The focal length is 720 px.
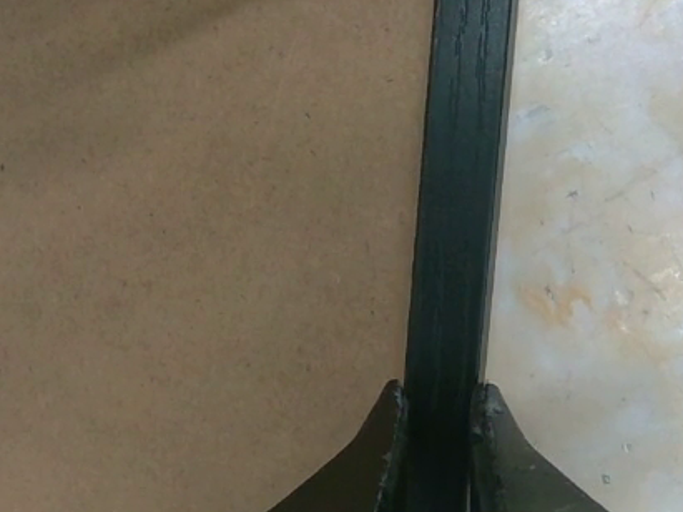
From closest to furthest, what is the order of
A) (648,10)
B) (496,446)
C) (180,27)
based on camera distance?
1. (496,446)
2. (648,10)
3. (180,27)

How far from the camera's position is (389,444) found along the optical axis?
0.11 metres

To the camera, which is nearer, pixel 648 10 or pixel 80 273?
pixel 648 10

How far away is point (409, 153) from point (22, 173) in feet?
0.30

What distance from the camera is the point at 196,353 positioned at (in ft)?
0.56

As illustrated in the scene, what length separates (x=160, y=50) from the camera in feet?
0.55

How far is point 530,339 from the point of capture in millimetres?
153

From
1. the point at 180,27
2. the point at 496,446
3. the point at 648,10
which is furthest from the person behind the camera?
the point at 180,27

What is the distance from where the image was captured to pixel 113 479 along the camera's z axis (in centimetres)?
17.7

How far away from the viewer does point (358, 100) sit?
155 millimetres

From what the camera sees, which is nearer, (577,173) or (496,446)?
(496,446)

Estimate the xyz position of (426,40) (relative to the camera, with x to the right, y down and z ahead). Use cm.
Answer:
(1.8, -4.4, 15.1)

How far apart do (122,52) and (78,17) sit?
13 millimetres

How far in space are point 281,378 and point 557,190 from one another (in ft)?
0.24

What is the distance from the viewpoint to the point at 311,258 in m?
0.16

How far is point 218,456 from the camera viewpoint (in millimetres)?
169

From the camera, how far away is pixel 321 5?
0.515 ft

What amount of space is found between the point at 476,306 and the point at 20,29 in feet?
0.40

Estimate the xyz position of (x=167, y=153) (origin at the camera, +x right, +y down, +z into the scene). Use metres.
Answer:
(-0.038, -0.022, 0.169)

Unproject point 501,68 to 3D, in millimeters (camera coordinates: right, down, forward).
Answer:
(33, -38, 145)

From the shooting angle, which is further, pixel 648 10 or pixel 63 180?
pixel 63 180

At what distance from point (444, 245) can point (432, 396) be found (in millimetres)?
31

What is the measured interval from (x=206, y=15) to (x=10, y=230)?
6.9 cm
